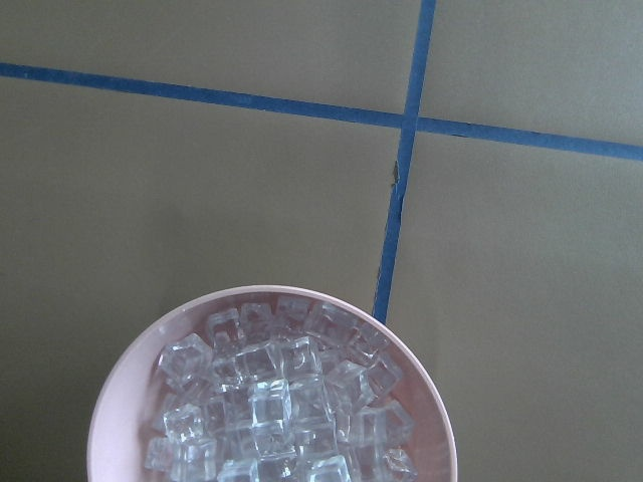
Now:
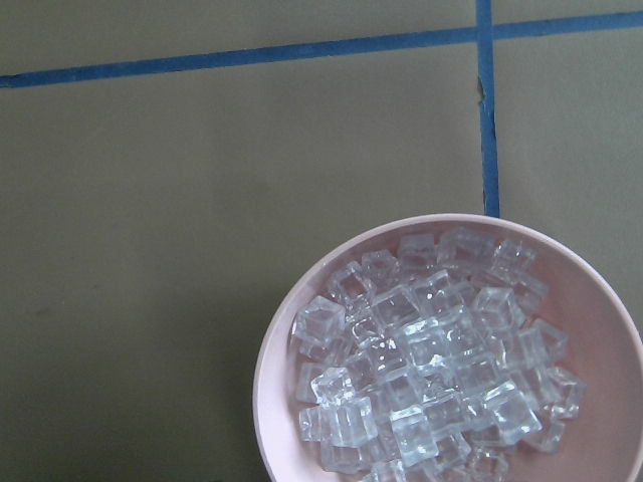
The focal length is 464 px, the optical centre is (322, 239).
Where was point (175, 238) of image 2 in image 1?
[84, 245]
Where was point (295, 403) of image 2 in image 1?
[148, 430]
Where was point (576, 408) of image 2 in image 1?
out of view
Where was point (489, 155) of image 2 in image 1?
[391, 234]
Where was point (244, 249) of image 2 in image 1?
[147, 270]
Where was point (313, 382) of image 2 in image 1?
[166, 414]
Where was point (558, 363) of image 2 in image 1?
[402, 445]
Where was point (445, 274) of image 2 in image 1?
[307, 342]
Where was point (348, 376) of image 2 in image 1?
[198, 416]
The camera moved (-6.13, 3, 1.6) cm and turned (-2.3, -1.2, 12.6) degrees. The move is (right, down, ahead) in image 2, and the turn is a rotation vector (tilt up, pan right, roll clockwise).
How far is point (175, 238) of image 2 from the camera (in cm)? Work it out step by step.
In image 1: (84, 245)
Lens distortion: small
With the camera's turn undone = (84, 245) rotated by (2.3, 1.2, -12.6) degrees = (101, 277)
Shift in x = 101 - 175 = -74 px
Pixels from centre = 101 - 322 = -221 px
Depth = (focal length * move right - pixels from centre * move ahead) / shift = (464 * (-6.13) - (-221) * 1.6) / (-74) = (-2844.32 - (-353.6)) / (-74) = -2490.72 / (-74) = 33.7 cm
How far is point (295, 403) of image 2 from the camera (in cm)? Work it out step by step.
In image 1: (148, 430)
Lens distortion: small
With the camera's turn undone = (148, 430) rotated by (2.3, 1.2, -12.6) degrees = (204, 439)
Shift in x = 204 - 295 = -91 px
Pixels from centre = 204 - 322 = -118 px
Depth = (focal length * move right - pixels from centre * move ahead) / shift = (464 * (-6.13) - (-118) * 1.6) / (-91) = (-2844.32 - (-188.8)) / (-91) = -2655.52 / (-91) = 29.2 cm
